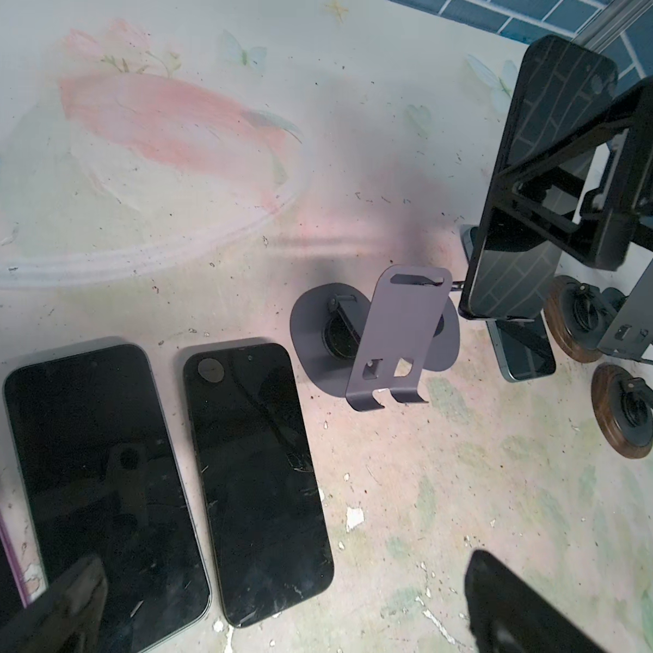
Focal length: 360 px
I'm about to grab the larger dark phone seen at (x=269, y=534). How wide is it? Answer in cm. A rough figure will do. Approximately 7 cm.
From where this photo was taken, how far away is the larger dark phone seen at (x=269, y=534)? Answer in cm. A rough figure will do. Approximately 22 cm.
